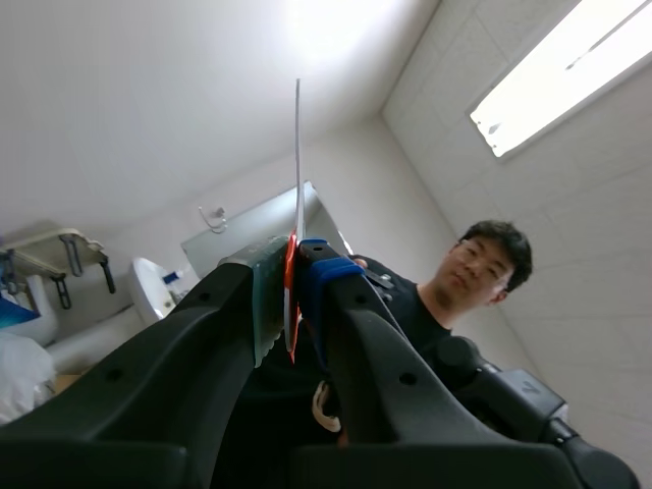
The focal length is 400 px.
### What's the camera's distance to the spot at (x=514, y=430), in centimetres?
66.2

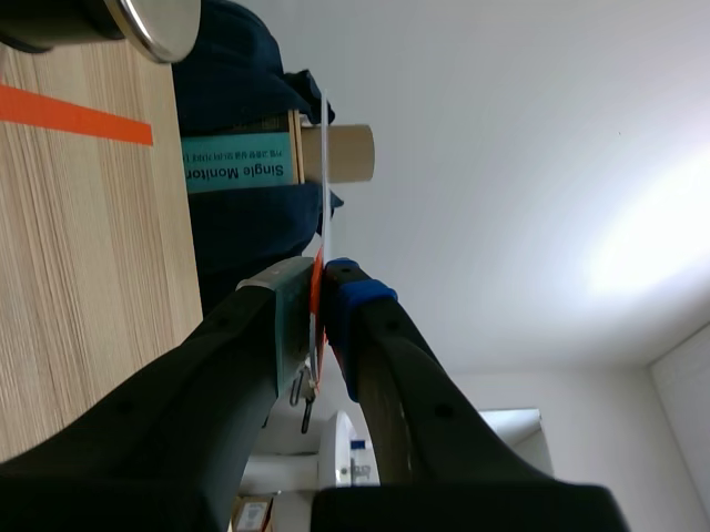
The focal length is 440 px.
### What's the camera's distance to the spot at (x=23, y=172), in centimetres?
24.8

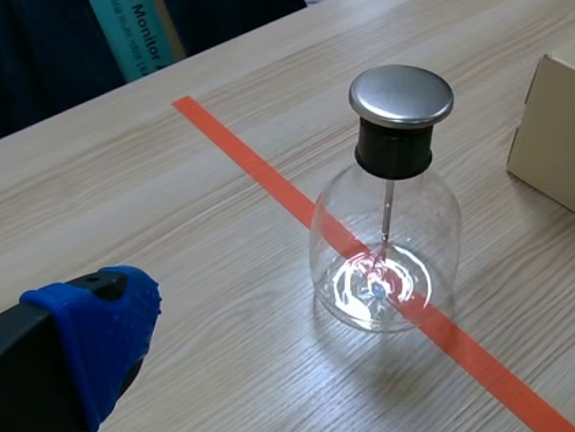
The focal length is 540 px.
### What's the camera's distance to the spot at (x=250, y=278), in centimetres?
38.2

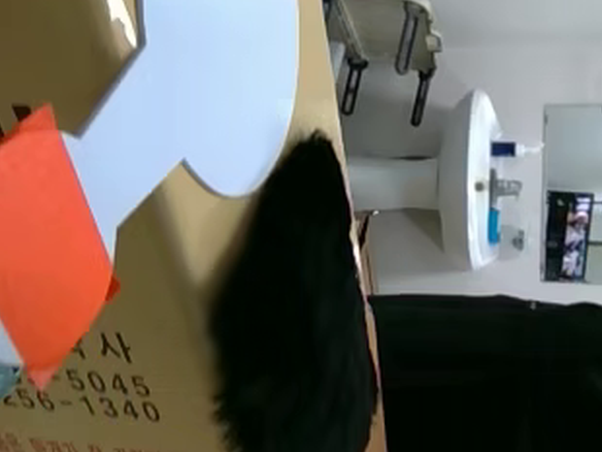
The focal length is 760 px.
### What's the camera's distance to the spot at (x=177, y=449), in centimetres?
17.0

